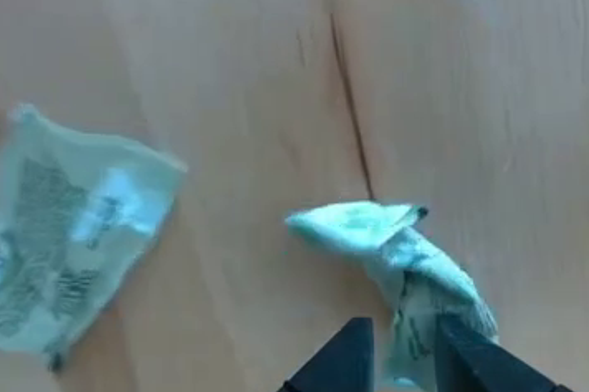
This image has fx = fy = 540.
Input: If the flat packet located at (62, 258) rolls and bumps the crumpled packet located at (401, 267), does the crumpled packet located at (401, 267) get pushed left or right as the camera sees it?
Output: right
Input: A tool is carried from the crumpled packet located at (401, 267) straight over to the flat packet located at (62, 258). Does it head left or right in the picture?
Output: left
